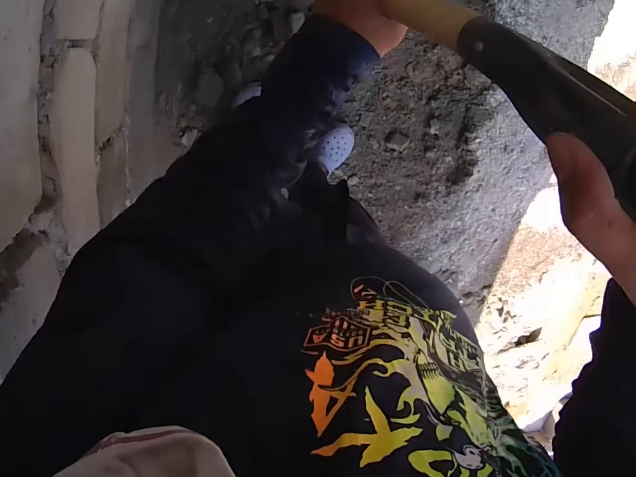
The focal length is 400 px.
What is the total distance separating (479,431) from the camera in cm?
19.4

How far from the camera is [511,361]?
224.1 centimetres

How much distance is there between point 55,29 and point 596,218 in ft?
1.65

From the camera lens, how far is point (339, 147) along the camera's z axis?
4.165ft

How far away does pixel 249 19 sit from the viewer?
1040 mm

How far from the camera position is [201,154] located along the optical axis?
0.31 meters

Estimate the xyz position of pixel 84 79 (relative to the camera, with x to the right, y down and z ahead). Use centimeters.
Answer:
(-33.7, -23.1, 46.8)

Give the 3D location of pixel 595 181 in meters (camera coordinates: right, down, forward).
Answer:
(0.098, -0.021, 0.115)

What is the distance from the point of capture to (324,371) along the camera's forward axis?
21.1 cm

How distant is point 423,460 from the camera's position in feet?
0.51

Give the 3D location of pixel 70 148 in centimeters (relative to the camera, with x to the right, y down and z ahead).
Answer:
(-32.8, -12.1, 44.4)

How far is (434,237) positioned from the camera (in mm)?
1428

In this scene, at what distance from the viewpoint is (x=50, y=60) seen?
0.34 meters
